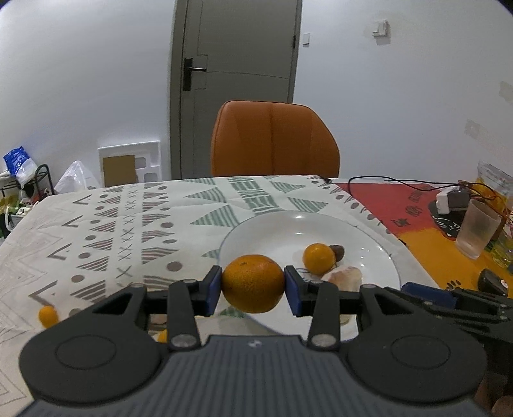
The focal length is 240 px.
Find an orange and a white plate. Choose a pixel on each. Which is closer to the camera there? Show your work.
Orange: at (253, 280), depth: about 12.7 cm
White plate: at (278, 235), depth: about 31.6 cm
Depths: 12.7 < 31.6
Closer: orange
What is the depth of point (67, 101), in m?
1.12
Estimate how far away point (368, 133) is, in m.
1.02
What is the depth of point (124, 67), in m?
1.18
